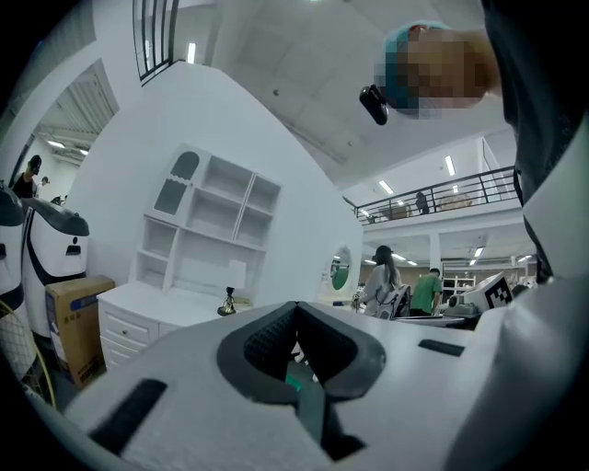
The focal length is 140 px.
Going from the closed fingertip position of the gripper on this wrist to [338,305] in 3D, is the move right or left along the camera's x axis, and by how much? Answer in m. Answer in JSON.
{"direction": "right", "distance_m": 0.550}

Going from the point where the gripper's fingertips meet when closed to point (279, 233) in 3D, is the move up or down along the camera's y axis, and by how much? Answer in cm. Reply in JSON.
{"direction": "up", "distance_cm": 6.3}

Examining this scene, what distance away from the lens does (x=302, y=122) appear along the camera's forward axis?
382.9cm

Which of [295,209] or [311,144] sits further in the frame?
[311,144]

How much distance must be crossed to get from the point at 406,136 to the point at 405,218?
2.569 m

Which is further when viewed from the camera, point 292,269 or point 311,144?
point 311,144

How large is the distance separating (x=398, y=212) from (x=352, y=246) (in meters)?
2.699

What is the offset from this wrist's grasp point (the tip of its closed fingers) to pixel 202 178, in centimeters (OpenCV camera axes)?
(-73.5, -49.4, 82.1)

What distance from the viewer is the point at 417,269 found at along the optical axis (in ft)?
17.007

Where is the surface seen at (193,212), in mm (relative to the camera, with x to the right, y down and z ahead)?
(-886, -194, 1058)

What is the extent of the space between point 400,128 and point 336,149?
7.529ft

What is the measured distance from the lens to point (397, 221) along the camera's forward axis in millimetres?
3142

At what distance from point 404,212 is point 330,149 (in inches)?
132.25

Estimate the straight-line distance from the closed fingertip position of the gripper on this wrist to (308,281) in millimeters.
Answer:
1578

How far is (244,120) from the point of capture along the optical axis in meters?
1.373

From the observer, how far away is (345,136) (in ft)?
13.017

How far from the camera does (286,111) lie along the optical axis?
138.68 inches

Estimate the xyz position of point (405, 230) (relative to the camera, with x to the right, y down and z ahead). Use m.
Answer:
(2.778, -0.092, 2.965)

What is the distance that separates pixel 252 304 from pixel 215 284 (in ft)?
1.209

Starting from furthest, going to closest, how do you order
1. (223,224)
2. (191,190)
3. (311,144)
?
(311,144), (223,224), (191,190)

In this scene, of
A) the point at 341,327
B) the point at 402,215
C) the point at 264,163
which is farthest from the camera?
the point at 402,215

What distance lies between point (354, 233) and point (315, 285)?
1.112 m

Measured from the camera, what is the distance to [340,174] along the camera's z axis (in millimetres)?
5249

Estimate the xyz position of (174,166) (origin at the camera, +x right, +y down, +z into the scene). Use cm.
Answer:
(-91.5, -51.2, 80.1)

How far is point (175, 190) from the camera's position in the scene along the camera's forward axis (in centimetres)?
80.7

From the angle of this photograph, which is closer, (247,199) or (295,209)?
(247,199)

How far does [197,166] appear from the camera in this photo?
0.894m
